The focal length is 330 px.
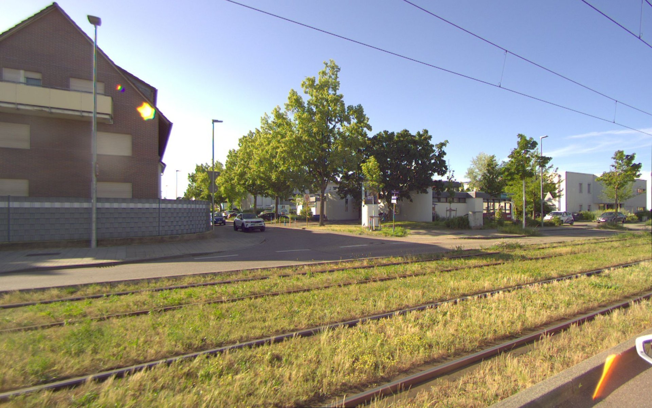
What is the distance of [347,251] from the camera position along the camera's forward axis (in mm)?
12399

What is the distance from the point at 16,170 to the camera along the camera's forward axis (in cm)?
1713

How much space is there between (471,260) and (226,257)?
7.75 meters

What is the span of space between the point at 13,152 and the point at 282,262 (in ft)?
55.5

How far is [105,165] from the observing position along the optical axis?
1893 cm

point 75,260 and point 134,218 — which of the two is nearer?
point 75,260

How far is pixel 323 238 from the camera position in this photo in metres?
18.4

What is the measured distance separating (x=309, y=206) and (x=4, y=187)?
48232 millimetres

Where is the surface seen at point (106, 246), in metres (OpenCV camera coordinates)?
(-8.92, 1.54, 13.45)

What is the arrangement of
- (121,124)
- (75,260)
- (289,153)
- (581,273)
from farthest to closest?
(289,153)
(121,124)
(75,260)
(581,273)

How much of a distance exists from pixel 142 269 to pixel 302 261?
4367 mm

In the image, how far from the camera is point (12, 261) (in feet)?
33.4

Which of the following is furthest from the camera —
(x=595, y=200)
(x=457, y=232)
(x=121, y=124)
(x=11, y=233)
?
(x=595, y=200)

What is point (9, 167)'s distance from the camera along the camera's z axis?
17.0 meters

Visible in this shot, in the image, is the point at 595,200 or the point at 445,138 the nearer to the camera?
the point at 445,138

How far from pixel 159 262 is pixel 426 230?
18710 mm

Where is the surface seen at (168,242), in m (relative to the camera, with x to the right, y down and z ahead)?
(-7.20, 1.56, 15.01)

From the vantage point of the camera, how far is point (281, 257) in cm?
1085

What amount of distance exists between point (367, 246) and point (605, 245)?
30.6 ft

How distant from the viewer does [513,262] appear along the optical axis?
8.41 metres

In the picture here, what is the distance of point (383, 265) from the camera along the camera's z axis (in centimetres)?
879

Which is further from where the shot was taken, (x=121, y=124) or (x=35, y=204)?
(x=121, y=124)

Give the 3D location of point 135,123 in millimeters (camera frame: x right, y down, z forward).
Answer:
(-11352, -4696, 19654)
